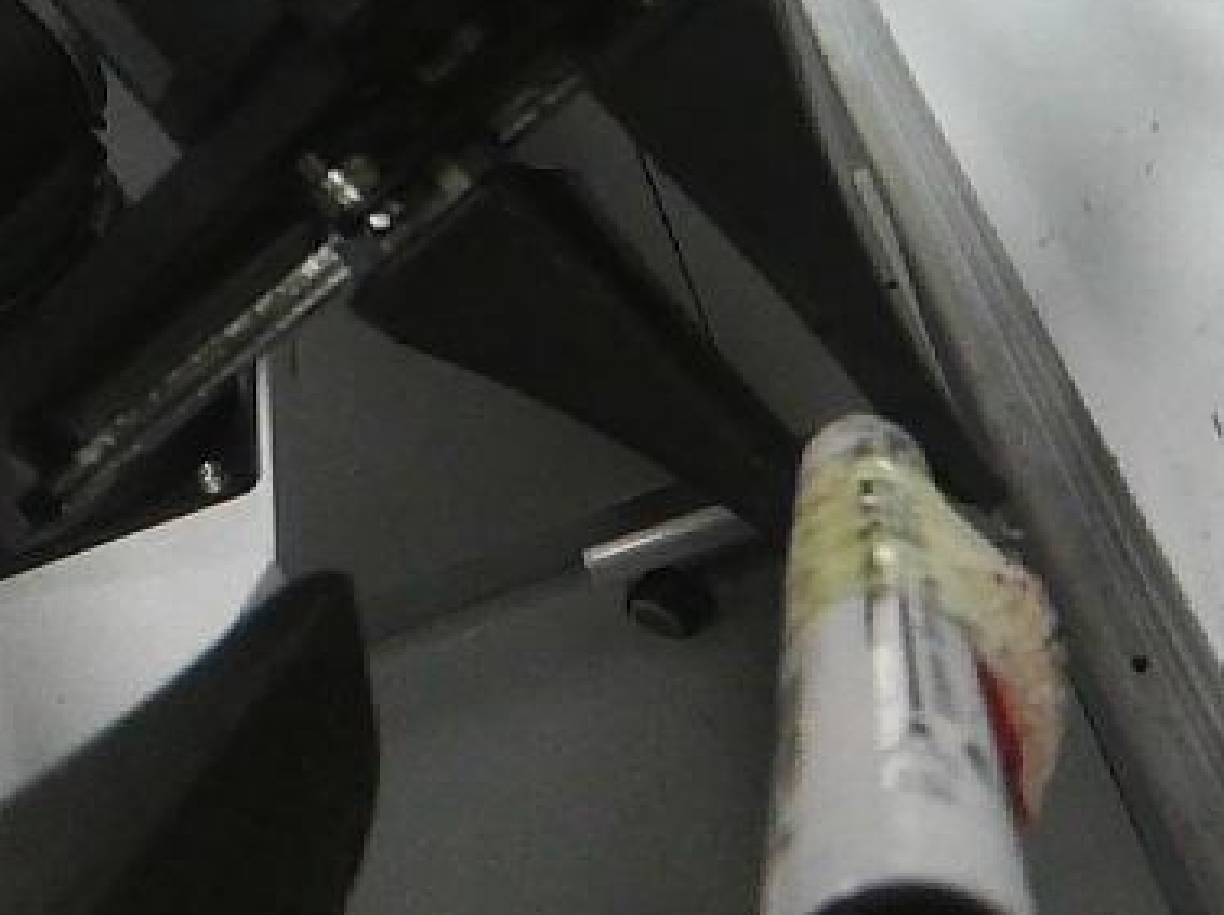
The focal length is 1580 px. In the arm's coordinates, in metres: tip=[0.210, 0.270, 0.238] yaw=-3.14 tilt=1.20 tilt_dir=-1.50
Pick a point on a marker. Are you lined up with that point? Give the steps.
Marker: at (904, 777)
Where the gripper would land if it went straight down: (843, 686)
Gap right in the image: about 0.008 m
Gap up in the image: about -0.021 m
Image right, in the arm's axes = (cos(yaw), sin(yaw)) = (cos(-3.14), sin(-3.14)) = (-1.000, -0.002)
Image up, in the arm's axes = (-sin(yaw), cos(yaw)) = (0.002, -1.000)
Move = gap right * image right + gap up * image up = 0.008 * (-1.000, -0.002) + (-0.021) * (0.002, -1.000) = (-0.008, 0.021) m
New position = tip + move = (0.210, 0.270) + (-0.008, 0.021) = (0.202, 0.291) m
Distance to move = sqrt((-0.008)^2 + 0.021^2) = 0.022 m
Lined up (within 0.02 m)? 0.022 >= 0.02, so no
